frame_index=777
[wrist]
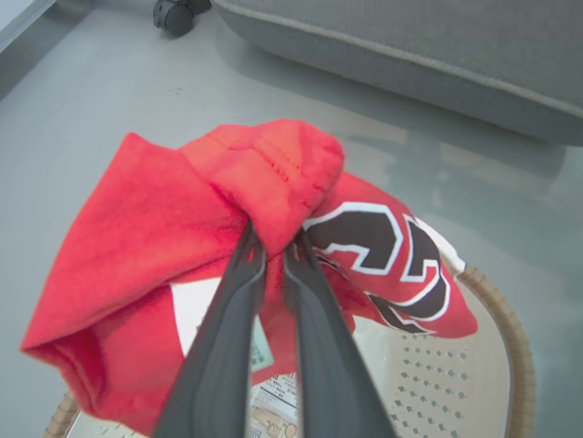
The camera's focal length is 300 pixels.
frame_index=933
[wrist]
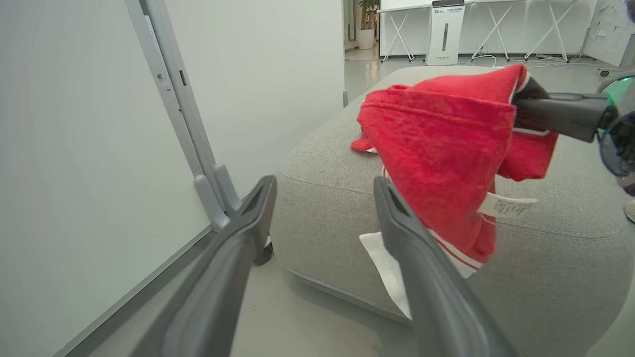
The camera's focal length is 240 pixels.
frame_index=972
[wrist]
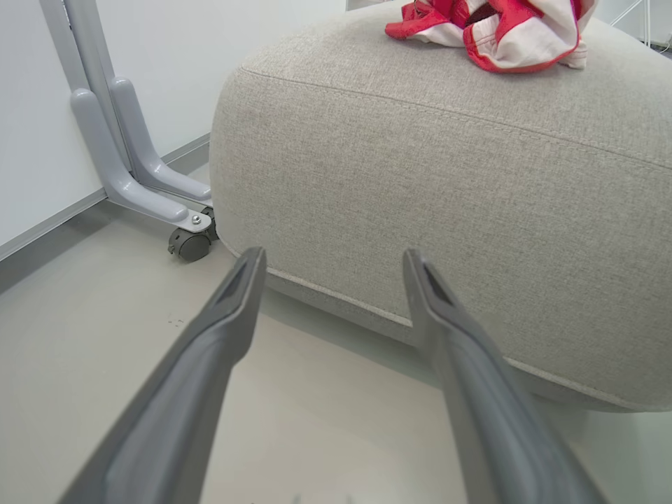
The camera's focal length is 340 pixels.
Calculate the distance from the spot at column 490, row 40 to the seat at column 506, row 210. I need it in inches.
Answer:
5
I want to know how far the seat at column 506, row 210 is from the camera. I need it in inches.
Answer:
11
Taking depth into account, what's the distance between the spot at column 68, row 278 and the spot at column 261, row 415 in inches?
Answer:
15
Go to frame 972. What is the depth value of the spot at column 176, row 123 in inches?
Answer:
26
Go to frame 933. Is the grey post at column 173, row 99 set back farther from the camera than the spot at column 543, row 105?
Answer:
Yes
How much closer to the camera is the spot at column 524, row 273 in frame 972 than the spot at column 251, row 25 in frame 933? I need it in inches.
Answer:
17
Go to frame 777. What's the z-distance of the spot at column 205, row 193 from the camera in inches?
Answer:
4
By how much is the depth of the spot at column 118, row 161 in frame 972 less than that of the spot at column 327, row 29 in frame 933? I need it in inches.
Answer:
22
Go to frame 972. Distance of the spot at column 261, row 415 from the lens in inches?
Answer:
16
